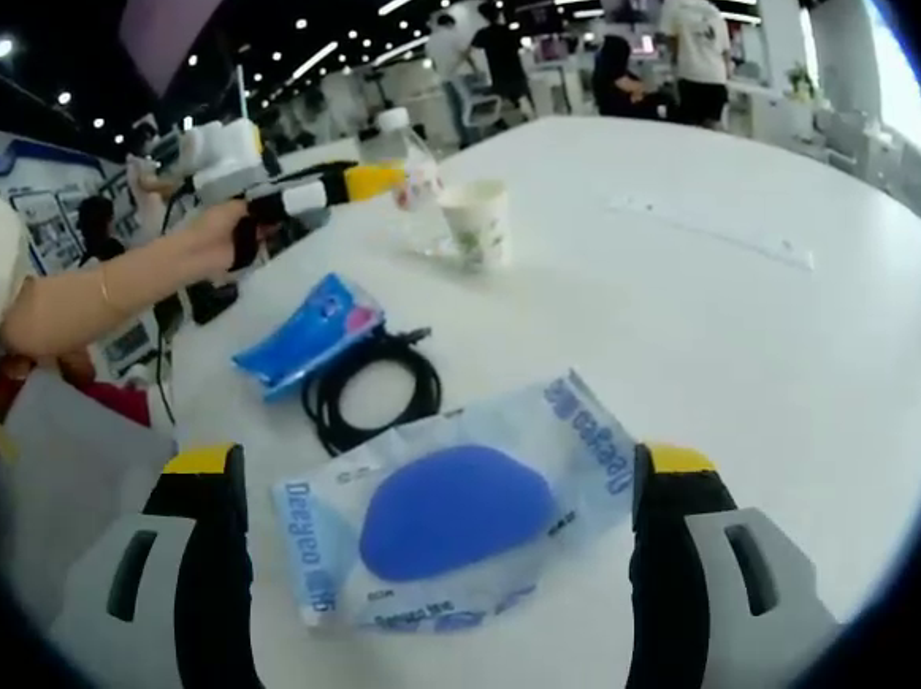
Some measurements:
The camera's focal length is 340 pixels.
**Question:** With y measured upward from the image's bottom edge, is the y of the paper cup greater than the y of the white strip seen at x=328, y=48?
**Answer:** No

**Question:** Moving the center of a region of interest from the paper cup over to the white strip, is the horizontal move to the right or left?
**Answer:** Left

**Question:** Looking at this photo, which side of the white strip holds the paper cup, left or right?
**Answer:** Right

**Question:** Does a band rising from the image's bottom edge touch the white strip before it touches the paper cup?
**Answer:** No

